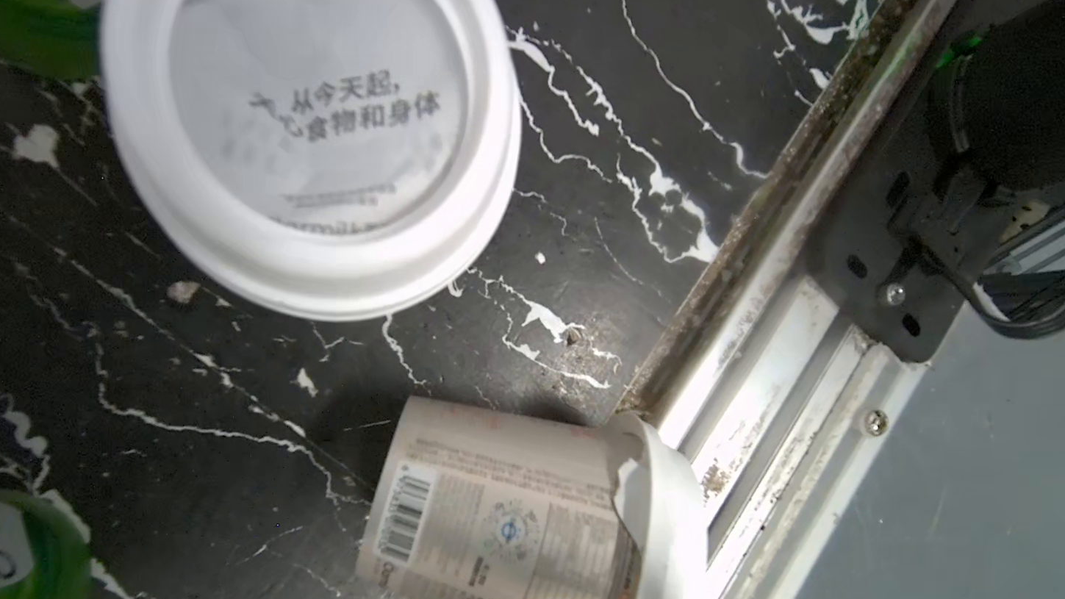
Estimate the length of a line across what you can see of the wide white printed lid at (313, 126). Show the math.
Real size ≈ 6.7 cm
Endpoints: (112, 126), (519, 126)
Size in the image = 519 - 112 = 407 px
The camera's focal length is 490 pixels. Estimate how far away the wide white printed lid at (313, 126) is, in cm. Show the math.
Distance from the camera = focal length * real size / size in the image = 490 * 6.7 / 407 = 8.1 cm
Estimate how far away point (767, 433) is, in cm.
19.7
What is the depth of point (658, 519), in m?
0.12
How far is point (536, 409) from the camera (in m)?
0.17
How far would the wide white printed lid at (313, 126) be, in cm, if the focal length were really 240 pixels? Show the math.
Distance from the camera = focal length * real size / size in the image = 240 * 6.7 / 407 = 4.0 cm
